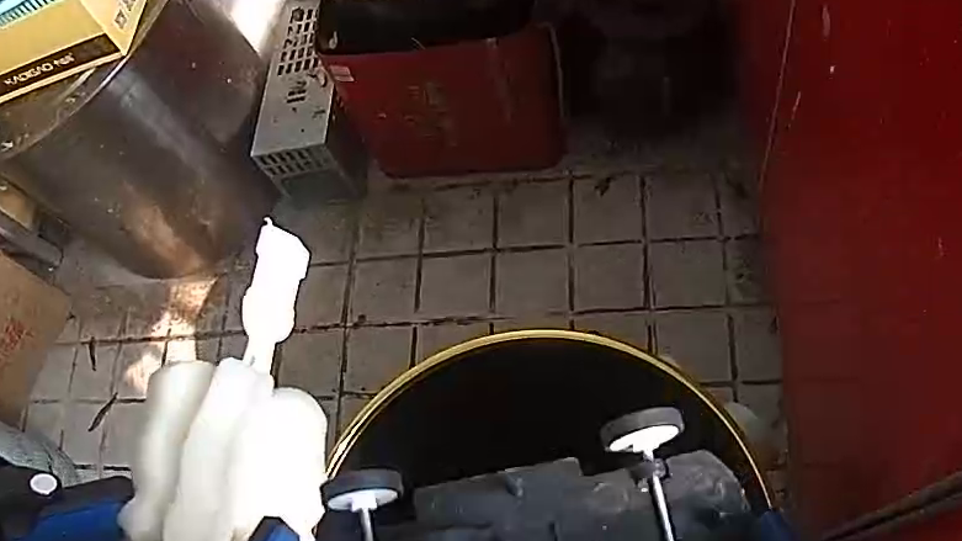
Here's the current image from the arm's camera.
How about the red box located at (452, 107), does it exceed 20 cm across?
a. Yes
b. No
a
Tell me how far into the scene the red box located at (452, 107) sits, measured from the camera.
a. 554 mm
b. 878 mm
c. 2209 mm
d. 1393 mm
b
